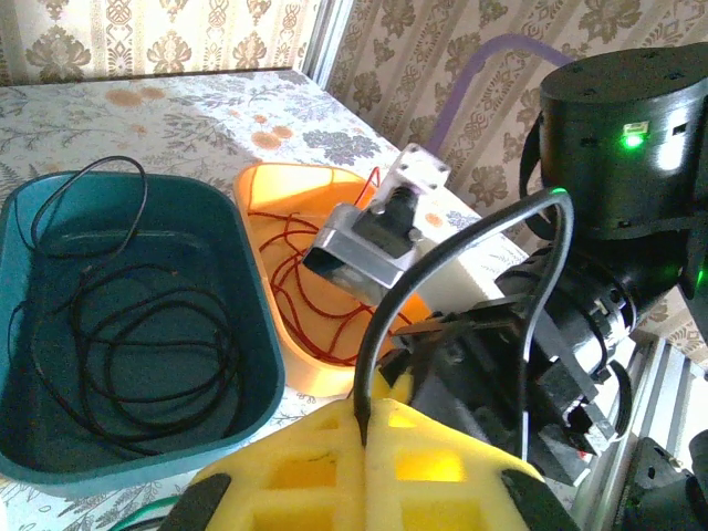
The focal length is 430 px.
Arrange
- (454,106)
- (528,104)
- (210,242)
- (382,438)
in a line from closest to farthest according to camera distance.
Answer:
(382,438) < (210,242) < (528,104) < (454,106)

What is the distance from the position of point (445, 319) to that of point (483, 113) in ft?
1.849

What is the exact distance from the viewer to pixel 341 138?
26.16 inches

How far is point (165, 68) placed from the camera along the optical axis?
2.013 ft

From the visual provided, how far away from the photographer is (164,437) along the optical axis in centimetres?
29.1

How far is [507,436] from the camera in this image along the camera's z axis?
0.150 m

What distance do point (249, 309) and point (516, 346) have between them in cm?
23.1

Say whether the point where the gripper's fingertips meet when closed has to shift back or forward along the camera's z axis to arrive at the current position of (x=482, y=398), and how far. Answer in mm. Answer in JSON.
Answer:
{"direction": "forward", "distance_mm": 58}

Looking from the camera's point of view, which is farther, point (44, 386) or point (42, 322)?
point (42, 322)

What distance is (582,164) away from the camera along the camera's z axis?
16.3cm

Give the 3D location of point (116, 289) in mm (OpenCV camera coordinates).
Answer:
(-199, 19, 353)

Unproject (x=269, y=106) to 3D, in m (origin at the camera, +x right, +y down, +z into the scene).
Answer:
(-0.135, -0.243, 0.655)

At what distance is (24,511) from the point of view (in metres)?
0.243

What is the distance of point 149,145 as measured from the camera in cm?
49.5

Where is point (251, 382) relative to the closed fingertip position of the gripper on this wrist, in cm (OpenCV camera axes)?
(-8.2, 5.4, 23.3)

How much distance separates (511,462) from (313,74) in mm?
843

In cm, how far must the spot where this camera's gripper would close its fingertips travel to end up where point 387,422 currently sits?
1.5

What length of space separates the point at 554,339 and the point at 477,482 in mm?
98

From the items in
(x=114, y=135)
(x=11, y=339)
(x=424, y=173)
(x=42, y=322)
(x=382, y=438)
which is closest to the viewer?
(x=382, y=438)

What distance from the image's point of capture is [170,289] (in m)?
0.372

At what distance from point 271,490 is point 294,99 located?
71.6 centimetres

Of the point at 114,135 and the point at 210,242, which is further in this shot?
the point at 114,135

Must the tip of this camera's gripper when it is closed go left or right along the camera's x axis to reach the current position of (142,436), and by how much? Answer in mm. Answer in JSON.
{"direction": "left", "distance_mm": 146}

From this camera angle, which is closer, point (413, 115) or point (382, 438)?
point (382, 438)

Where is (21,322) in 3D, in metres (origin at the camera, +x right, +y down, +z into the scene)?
(-0.228, 0.038, 0.290)

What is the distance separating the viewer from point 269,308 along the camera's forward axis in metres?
0.317

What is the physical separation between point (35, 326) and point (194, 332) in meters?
0.108
